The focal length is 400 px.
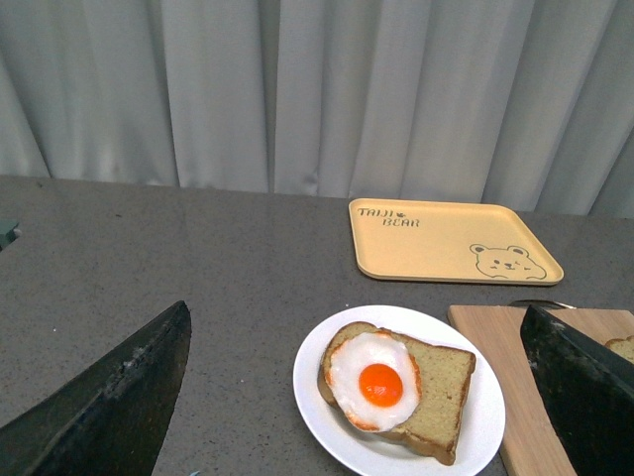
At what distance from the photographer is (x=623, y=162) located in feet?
2.39

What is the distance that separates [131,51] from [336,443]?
644mm

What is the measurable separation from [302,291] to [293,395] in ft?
0.53

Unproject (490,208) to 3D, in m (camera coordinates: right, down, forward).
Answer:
(0.329, -0.066, 0.744)

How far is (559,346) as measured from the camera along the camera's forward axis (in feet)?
0.28

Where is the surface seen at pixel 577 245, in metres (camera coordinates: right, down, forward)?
(0.450, 0.003, 0.678)

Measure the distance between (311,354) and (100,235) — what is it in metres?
0.42

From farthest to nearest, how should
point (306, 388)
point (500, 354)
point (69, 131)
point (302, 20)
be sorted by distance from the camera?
point (69, 131) > point (302, 20) > point (500, 354) > point (306, 388)

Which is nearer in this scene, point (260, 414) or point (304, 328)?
point (260, 414)

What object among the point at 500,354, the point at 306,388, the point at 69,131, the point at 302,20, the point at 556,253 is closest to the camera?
the point at 306,388

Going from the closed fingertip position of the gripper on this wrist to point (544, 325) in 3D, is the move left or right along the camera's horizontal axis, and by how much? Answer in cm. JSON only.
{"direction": "right", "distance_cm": 4.2}

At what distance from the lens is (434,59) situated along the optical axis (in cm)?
62.1

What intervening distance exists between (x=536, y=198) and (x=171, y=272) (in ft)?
2.21

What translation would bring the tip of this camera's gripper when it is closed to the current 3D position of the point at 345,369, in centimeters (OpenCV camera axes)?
(1.6, 9.5, 25.5)

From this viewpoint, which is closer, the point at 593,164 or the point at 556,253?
the point at 556,253

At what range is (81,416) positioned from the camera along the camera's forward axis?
6.2 centimetres

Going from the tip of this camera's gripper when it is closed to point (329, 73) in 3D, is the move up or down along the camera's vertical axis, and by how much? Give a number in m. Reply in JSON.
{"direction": "up", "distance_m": 0.294}

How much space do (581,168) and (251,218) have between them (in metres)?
0.62

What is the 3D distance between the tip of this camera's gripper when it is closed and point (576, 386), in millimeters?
49

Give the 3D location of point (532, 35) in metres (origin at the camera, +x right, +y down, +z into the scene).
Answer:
(0.341, -0.329, 0.619)

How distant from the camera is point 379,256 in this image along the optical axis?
606mm

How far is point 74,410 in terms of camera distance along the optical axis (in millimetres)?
63

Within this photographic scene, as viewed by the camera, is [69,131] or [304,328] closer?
[304,328]

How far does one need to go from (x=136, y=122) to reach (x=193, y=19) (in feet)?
0.69

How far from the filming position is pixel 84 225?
640 millimetres

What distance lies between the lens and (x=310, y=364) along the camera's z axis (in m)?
0.39

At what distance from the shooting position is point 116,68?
0.64 m
